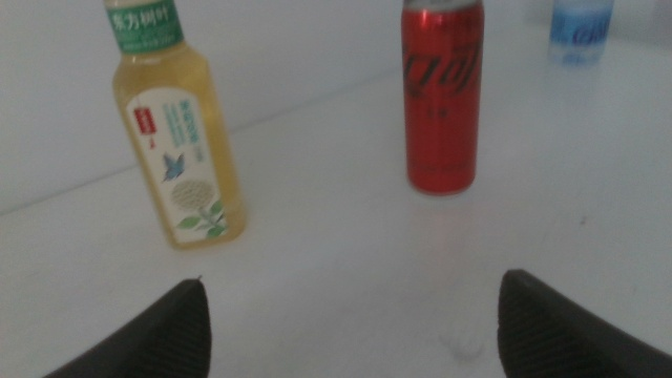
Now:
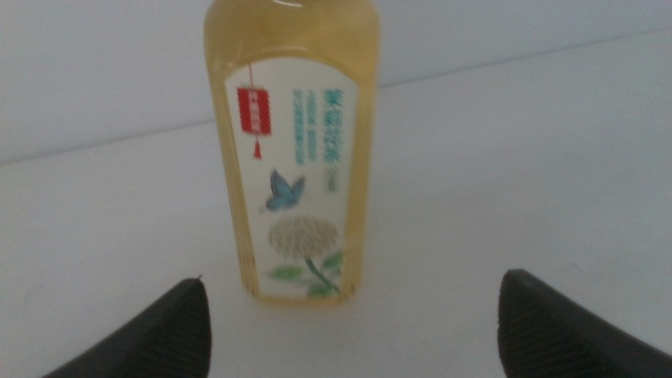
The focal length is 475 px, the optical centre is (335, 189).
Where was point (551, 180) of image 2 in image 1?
[381, 154]
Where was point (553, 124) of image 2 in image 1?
[389, 122]
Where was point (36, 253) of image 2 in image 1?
[31, 258]
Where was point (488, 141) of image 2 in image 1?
[343, 140]
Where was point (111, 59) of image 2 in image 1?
[65, 128]
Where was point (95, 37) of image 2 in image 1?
[52, 114]
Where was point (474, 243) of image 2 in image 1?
[326, 198]
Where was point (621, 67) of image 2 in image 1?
hidden
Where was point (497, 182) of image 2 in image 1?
[345, 162]
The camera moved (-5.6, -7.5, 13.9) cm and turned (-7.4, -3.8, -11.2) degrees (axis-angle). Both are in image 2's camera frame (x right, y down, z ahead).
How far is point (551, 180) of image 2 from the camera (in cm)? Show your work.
Same point in image 1: (381, 154)
Lens distortion: small
With the camera's turn undone = (381, 154) rotated by (7.4, 3.8, 11.2) degrees = (426, 104)
Shift in x = 426 − 551 = -125 px
Pixels from centre = 426 − 335 = 91 px
Depth = (focal length × move right − pixels from centre × move ahead) / shift = (475 × (-5.6) − 91 × 13.9) / (-125) = (-2660 − 1264.9) / (-125) = -3924.9 / (-125) = 31.4 cm
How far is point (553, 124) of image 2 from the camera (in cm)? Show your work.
Same point in image 1: (389, 122)
Lens distortion: small
With the camera's turn undone = (389, 122) rotated by (7.4, 3.8, 11.2) degrees = (441, 73)
Shift in x = 441 − 553 = -112 px
Pixels from centre = 441 − 335 = 106 px
Depth = (focal length × move right − pixels from centre × move ahead) / shift = (475 × (-5.6) − 106 × 13.9) / (-112) = (-2660 − 1473.4) / (-112) = -4133.4 / (-112) = 36.9 cm
